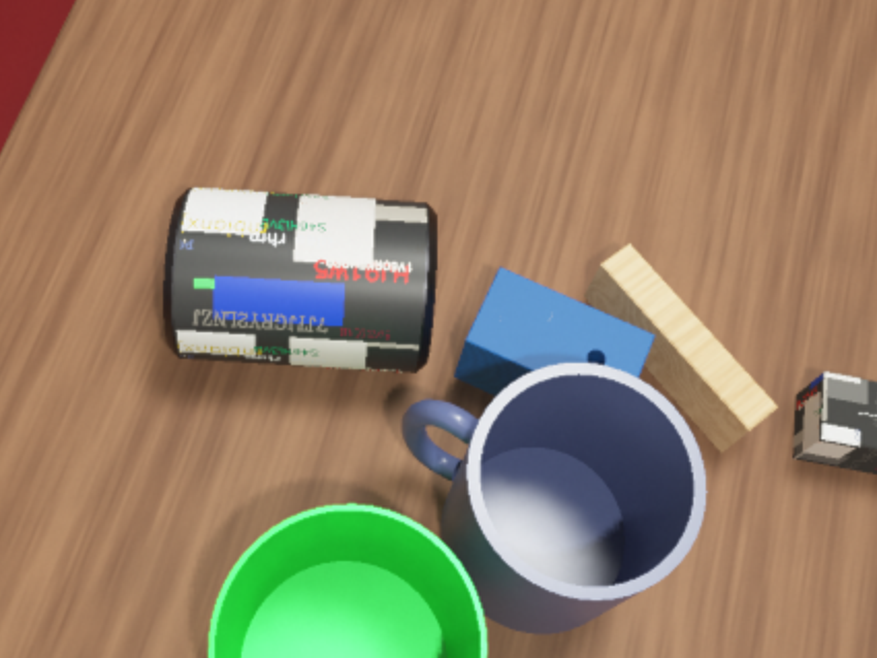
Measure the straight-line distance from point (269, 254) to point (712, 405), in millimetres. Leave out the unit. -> 200
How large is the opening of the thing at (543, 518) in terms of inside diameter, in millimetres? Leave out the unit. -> 75
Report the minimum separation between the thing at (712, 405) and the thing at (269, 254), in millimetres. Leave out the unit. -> 74
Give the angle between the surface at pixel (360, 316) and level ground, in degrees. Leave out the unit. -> 44
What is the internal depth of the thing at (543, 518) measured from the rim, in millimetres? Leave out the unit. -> 103
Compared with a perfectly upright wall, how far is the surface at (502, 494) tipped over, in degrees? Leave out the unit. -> 90
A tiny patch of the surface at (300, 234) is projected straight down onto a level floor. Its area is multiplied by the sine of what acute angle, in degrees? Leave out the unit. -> 82
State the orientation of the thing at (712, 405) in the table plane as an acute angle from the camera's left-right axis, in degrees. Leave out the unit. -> 52
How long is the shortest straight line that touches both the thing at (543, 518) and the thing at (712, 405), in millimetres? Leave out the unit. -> 48
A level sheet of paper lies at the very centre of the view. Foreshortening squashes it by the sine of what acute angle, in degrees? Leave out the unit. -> 69
